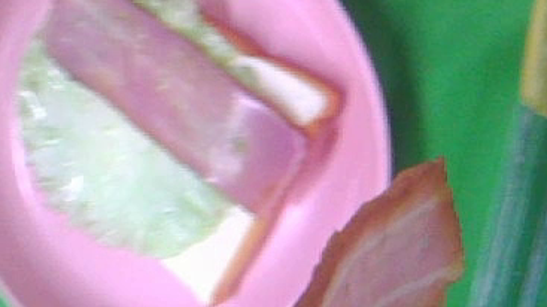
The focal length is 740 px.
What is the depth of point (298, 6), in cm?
30.4
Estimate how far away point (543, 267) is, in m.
0.290
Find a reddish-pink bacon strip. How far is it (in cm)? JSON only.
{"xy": [115, 48], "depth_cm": 30.9}
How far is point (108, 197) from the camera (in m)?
0.323
